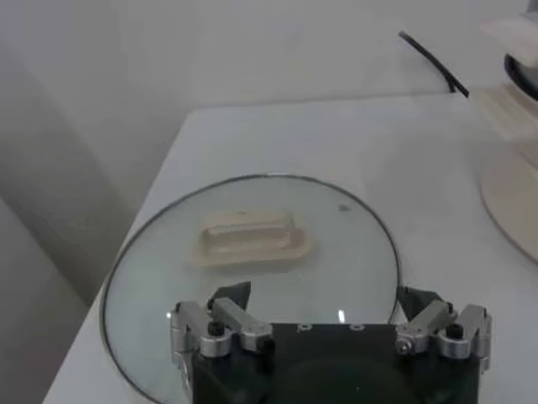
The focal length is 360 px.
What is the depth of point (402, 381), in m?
0.129
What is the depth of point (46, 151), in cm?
63.5
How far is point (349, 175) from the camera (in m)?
0.448
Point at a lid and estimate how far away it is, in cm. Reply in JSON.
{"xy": [329, 283], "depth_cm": 32.7}
